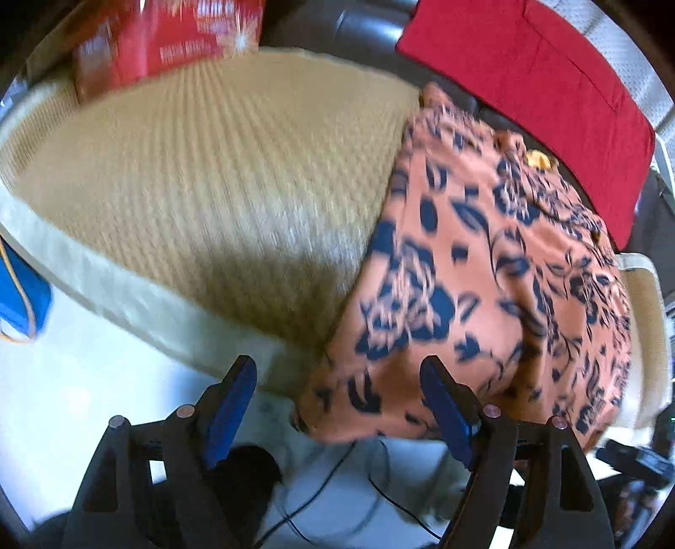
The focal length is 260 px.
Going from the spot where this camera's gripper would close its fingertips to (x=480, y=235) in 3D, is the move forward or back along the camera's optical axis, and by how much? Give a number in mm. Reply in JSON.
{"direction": "forward", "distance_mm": 47}

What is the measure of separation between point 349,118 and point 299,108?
0.163 feet

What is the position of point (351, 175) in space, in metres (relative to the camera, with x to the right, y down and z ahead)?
(0.009, -0.082, 0.172)

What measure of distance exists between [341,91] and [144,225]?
259 millimetres

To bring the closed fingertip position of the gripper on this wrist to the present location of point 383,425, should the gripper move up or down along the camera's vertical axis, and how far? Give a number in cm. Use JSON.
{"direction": "down", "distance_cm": 4.4}

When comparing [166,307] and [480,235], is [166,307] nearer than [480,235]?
Yes

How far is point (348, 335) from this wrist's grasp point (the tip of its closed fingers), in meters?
0.013

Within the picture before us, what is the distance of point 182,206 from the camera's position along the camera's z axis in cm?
13.0

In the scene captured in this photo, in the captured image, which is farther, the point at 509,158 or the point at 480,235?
the point at 509,158

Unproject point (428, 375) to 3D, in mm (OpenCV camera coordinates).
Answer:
(37, 35, 99)

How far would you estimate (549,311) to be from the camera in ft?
0.625

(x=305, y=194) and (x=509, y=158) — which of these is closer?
(x=305, y=194)

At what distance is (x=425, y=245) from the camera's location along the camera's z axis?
0.158 metres

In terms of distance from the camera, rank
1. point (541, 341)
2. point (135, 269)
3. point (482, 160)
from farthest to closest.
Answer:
point (482, 160), point (541, 341), point (135, 269)

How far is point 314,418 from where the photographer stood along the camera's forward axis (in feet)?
0.431

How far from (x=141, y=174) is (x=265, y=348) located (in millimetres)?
151

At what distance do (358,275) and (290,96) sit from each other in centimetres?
21.2

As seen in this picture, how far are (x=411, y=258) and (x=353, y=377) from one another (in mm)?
77

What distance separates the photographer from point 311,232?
14.3 cm

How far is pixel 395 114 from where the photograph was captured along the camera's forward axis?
0.246 m

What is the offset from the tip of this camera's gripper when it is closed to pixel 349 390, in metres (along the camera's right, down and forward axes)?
(0.006, 0.018, 0.001)

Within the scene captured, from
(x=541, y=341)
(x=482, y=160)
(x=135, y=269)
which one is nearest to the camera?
(x=135, y=269)

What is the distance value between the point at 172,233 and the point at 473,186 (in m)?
0.237

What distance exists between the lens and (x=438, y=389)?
0.289 feet

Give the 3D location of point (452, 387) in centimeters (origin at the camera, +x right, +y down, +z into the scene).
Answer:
(4.1, 3.5, 8.4)

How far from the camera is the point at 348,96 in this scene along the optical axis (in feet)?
0.778

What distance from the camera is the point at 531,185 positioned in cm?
25.9
